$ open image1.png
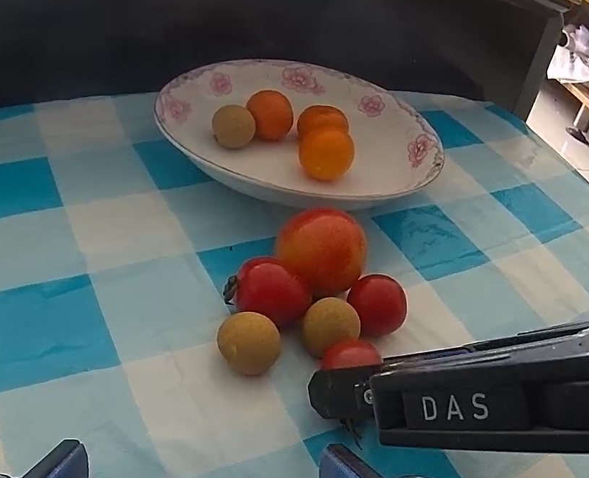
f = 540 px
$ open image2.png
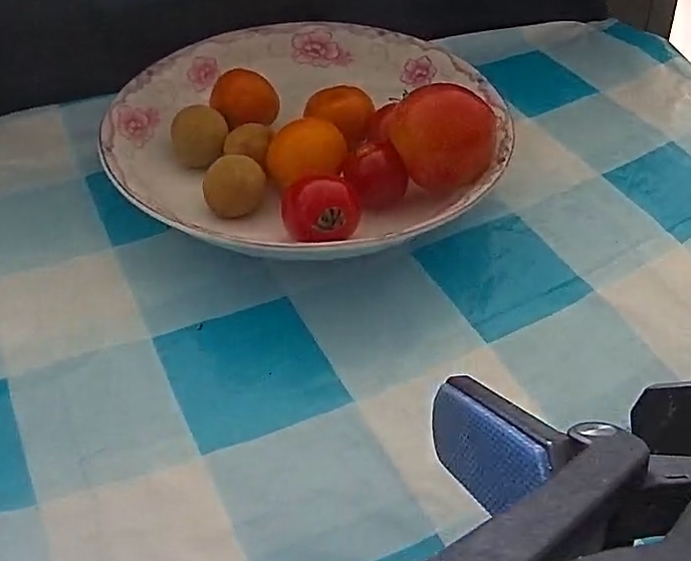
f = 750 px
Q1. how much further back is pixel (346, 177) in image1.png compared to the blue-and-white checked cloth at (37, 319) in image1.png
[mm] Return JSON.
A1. {"estimate_mm": 128}

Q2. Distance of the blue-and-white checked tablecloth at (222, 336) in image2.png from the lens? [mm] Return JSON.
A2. {"estimate_mm": 280}

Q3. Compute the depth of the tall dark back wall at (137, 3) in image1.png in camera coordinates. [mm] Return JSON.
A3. {"estimate_mm": 342}

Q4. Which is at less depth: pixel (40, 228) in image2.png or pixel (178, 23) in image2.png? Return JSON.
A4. {"estimate": "pixel (40, 228) in image2.png"}

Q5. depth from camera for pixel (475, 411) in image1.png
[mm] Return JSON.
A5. {"estimate_mm": 110}

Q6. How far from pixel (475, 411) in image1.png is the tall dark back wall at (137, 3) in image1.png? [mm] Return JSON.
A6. {"estimate_mm": 342}

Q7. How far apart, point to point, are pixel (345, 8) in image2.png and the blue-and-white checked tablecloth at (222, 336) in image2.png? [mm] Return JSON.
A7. {"estimate_mm": 223}

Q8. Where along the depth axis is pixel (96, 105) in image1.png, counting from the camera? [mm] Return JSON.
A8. {"estimate_mm": 368}

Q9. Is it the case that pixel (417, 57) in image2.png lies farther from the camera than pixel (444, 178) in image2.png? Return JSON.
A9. {"estimate": true}

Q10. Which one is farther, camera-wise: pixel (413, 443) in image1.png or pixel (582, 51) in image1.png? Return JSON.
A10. {"estimate": "pixel (582, 51) in image1.png"}

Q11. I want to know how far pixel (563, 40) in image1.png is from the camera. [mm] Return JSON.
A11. {"estimate_mm": 1357}

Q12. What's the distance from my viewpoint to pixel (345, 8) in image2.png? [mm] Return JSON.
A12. {"estimate_mm": 409}

